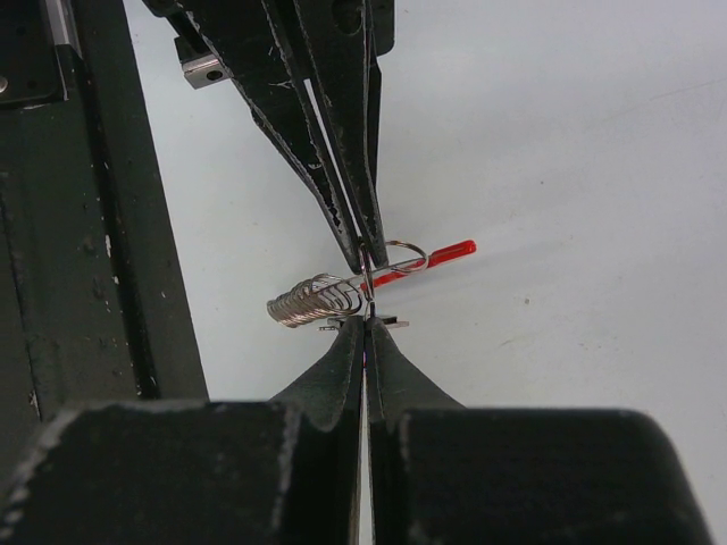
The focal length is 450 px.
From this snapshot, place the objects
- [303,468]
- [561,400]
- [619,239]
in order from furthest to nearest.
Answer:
1. [619,239]
2. [561,400]
3. [303,468]

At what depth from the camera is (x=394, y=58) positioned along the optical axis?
0.36 m

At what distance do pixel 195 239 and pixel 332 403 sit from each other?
0.27 m

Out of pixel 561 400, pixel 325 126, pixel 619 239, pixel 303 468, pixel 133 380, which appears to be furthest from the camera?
pixel 619 239

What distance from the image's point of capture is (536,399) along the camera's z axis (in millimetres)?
342

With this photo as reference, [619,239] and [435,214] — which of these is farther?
[619,239]

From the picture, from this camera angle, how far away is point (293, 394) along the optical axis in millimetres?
84

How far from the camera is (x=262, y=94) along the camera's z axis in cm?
12.1

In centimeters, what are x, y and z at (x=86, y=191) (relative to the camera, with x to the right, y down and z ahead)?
(-19.3, -5.8, 30.2)

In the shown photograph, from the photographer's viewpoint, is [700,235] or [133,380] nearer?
[133,380]

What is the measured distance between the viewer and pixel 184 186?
0.32 meters

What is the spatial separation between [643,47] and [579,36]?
0.06 m

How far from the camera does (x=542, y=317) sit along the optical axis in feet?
1.15

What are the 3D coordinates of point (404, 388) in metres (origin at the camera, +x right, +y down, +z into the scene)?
(0.007, 0.022, 0.085)

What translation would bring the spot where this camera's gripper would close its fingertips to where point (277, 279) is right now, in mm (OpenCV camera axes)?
(-64, -14, 171)

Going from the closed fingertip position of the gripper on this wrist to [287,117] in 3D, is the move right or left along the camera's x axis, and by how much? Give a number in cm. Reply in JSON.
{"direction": "left", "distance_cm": 2.2}

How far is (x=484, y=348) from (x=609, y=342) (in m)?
0.11

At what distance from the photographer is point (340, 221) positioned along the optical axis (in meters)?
0.14

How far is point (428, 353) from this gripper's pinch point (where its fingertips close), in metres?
0.19

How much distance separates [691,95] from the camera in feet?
1.32

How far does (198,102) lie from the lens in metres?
0.33

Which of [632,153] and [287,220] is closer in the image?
[287,220]

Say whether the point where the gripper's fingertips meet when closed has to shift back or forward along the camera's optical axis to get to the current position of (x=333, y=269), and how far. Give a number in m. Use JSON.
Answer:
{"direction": "forward", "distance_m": 0.178}

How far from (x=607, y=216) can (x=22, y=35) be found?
18.11 inches

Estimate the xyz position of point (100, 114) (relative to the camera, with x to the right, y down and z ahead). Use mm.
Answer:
(-194, -117, 318)

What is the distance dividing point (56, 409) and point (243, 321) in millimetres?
128

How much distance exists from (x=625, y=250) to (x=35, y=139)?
45.5 cm
